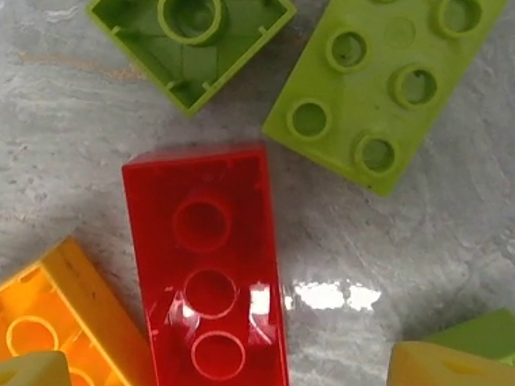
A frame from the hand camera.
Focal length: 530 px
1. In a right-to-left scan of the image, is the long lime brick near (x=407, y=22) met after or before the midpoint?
before
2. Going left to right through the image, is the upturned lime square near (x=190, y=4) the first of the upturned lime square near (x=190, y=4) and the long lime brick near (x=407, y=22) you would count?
yes
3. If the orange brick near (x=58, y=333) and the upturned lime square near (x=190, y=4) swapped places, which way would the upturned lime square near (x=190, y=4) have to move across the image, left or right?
left
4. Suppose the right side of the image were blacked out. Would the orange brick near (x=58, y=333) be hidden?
no
